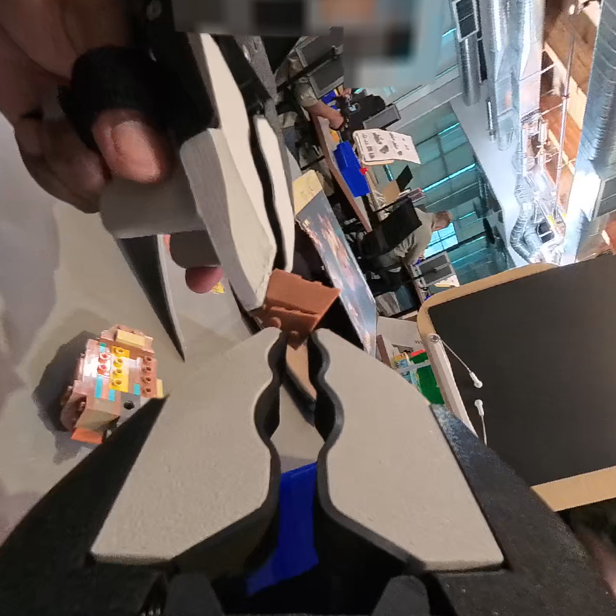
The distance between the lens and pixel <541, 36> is 5376 millimetres.
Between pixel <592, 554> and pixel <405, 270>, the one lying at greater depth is pixel <405, 270>.
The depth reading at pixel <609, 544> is 910 millimetres.
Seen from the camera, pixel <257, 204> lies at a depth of 144 millimetres.
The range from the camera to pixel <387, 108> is 3831 millimetres.
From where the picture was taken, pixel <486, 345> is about 617 millimetres away.
